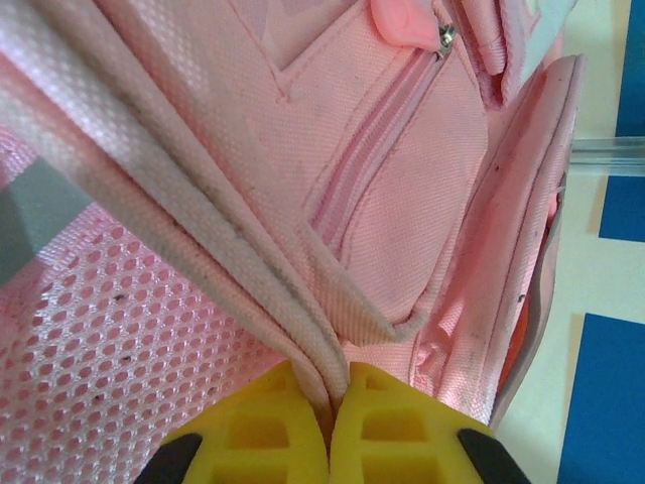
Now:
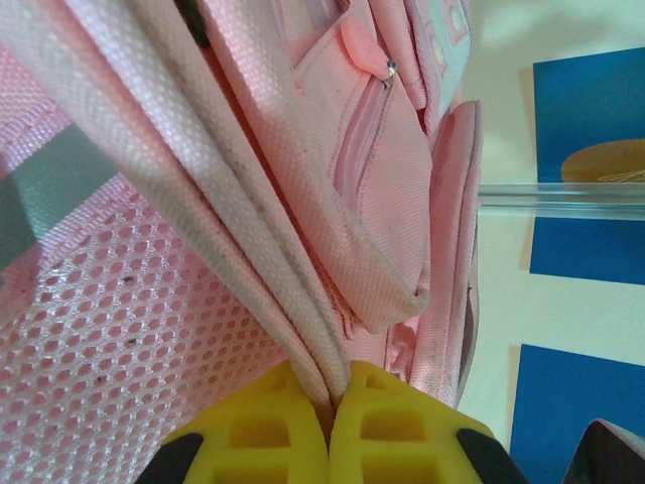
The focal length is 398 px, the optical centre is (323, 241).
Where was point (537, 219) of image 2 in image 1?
[610, 178]
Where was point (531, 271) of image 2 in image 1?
[600, 235]
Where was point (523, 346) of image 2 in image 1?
[587, 315]
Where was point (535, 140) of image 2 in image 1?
[619, 84]
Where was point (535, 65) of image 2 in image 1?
out of view
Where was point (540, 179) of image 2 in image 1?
[620, 133]
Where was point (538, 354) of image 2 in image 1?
[605, 324]
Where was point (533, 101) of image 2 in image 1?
[625, 34]
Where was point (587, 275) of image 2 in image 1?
out of view
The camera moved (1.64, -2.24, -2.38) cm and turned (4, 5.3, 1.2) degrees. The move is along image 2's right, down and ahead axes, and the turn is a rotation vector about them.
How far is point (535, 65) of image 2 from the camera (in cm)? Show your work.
In image 1: out of view, so can't triangulate
Depth ≈ 42.6 cm
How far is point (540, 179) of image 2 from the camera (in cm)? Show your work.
In image 1: (620, 133)
Lens distortion: small
Without the rotation = (620, 133) rotated by (-4, -5.3, -1.2) degrees = (560, 163)
Parallax in x = 560 − 540 = 20 px
Pixels from centre = 560 − 323 = 237 px
Depth = (focal length × move right − pixels from centre × move ahead) ÷ parallax = (398 × 1.64 − 237 × (-2.38)) ÷ 20 = (652.72 − (-564.06)) ÷ 20 = 1216.78 ÷ 20 = 60.8 cm
